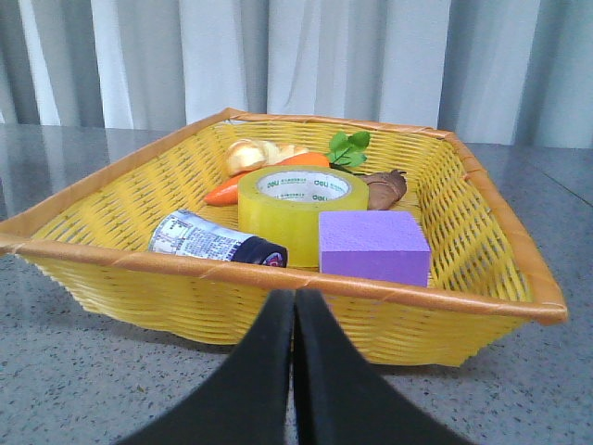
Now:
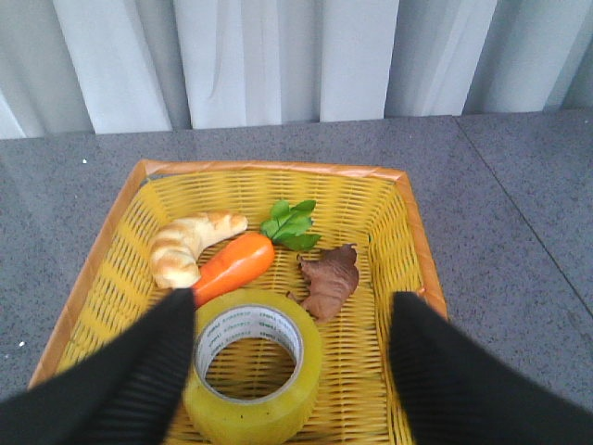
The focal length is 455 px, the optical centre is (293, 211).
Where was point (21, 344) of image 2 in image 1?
hidden
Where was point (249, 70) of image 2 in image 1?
[321, 83]
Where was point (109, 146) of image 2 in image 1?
hidden
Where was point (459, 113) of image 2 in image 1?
[507, 143]
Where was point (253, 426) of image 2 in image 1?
[302, 210]
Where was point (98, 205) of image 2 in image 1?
hidden
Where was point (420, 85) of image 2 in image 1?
[469, 113]
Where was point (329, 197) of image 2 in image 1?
[382, 149]
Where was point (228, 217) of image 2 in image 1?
[292, 146]
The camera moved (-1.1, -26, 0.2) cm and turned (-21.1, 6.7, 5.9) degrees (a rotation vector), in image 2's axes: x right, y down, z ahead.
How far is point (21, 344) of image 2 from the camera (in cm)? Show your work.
In image 1: hidden, so can't triangulate
Estimated depth ≈ 40.4 cm
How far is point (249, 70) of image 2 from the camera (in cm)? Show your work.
In image 1: (321, 83)
Lens distortion: small
Corrected for the turn = (321, 83) rotated by (21.1, -6.7, -5.9) degrees = (241, -130)
Shift in y = -130 - 70 = -200 px
Pixels from centre = -130 - 211 = -341 px
Depth = (focal length · move down - pixels from centre · move ahead) / shift = (455 · (-26) - (-341) · 0.2) / (-200) = (-11830 - (-68.2)) / (-200) = -11761.8 / (-200) = 58.8 cm
